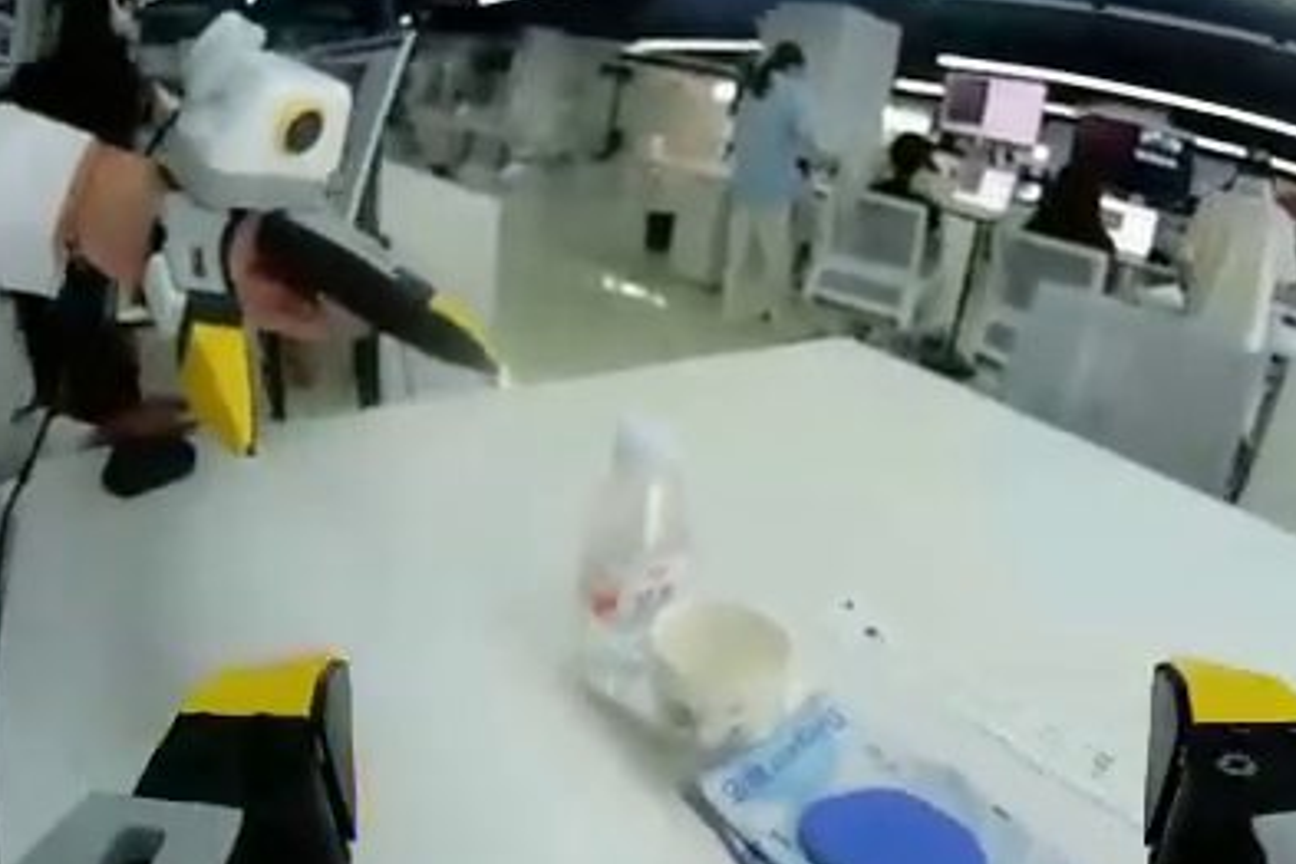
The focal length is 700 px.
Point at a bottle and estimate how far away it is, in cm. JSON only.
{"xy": [634, 558], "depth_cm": 35.0}
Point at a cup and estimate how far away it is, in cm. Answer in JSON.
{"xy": [720, 657], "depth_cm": 33.9}
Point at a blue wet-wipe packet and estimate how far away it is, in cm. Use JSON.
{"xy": [875, 849], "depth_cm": 28.8}
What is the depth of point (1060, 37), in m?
4.763
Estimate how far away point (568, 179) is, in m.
5.247
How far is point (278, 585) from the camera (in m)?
0.402
